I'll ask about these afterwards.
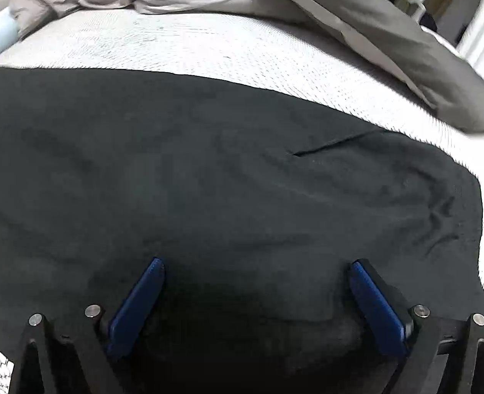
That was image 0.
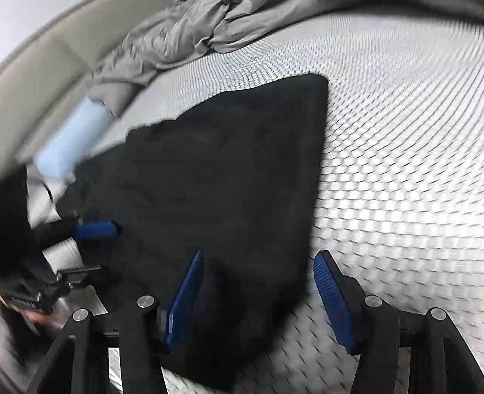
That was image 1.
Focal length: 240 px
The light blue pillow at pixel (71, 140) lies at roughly 71.0 centimetres from the camera.
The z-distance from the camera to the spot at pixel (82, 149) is 72.2 centimetres.
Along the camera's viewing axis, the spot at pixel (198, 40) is 60.1 centimetres out.
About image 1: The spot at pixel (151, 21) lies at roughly 75.1 centimetres from the camera.
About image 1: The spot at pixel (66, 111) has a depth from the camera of 95.6 centimetres.
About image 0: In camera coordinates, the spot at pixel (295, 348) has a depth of 10.1 centimetres.
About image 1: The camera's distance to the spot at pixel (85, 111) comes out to 75.0 centimetres.
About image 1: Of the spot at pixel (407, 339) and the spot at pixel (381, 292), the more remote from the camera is the spot at pixel (381, 292).
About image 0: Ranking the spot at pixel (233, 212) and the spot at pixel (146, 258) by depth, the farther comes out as the spot at pixel (233, 212).
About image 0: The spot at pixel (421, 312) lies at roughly 6.3 centimetres from the camera.
